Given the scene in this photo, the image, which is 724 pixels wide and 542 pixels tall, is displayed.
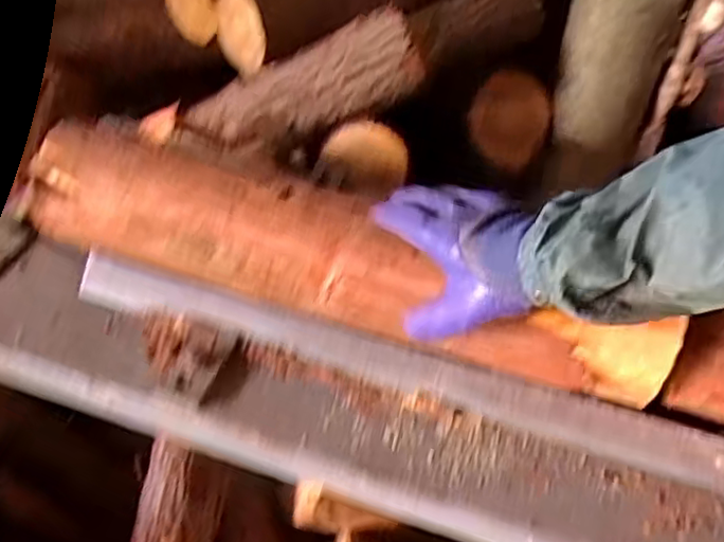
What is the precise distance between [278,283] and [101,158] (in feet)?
0.647

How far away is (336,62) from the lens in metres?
1.030

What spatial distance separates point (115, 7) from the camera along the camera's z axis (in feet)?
4.378

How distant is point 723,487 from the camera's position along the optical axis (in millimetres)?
518

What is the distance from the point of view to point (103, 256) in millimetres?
636

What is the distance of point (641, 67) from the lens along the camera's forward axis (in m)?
1.111

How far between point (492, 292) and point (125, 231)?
1.087 feet

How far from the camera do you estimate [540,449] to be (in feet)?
1.789

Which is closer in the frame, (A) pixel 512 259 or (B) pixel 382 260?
(A) pixel 512 259

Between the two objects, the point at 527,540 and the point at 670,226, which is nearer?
the point at 670,226

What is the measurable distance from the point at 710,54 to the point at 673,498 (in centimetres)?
123.1

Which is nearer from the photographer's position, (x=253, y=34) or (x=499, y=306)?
(x=499, y=306)

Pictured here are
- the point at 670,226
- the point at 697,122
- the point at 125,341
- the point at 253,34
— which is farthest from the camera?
the point at 697,122

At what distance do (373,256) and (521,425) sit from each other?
18.6cm

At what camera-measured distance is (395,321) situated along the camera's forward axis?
553 mm

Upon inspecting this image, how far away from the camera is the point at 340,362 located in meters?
0.591

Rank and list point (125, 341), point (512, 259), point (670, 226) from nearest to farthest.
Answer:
1. point (670, 226)
2. point (512, 259)
3. point (125, 341)

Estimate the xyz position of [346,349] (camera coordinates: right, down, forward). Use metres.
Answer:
(-0.014, 0.069, 0.592)

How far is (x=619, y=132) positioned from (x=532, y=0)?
0.283m

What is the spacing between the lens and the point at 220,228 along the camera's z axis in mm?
566

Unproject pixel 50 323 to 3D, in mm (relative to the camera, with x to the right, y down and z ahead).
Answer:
(-285, 48, 613)

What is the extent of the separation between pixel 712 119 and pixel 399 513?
4.719 ft

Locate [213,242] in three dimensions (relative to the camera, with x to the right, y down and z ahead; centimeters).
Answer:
(-12.6, -2.4, 56.9)
